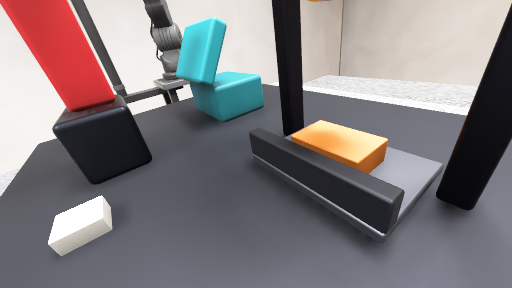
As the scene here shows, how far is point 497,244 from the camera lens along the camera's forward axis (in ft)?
0.49

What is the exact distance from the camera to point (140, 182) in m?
0.29

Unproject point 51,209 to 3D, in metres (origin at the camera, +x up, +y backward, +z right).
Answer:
(-0.086, -0.262, -0.270)

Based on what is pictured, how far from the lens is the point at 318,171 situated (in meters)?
0.18

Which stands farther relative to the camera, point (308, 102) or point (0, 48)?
point (0, 48)

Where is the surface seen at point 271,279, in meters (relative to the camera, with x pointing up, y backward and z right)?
(-0.102, -0.150, 0.012)

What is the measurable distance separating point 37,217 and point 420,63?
300.2 cm

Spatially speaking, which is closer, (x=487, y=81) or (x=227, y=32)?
(x=487, y=81)

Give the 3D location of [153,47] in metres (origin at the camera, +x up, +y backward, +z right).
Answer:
(0.728, -1.499, -0.773)

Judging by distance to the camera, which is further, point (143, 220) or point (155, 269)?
point (143, 220)

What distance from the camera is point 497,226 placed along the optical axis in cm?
15.9

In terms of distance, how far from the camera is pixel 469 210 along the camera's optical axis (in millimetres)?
172

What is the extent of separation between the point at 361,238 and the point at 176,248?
16.5 centimetres

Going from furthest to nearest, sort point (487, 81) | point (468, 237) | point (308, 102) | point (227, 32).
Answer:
point (227, 32), point (308, 102), point (468, 237), point (487, 81)

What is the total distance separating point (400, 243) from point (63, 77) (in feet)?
1.38

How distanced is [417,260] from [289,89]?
0.751 feet

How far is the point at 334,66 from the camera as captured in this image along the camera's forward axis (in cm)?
282.7

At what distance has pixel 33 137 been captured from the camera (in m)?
1.28

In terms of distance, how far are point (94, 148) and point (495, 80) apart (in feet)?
1.34

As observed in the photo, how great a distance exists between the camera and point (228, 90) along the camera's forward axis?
0.41m

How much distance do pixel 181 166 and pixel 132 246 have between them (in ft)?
0.43

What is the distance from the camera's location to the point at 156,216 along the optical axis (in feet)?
0.73

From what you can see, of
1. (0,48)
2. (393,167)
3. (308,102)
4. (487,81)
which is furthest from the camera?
(0,48)
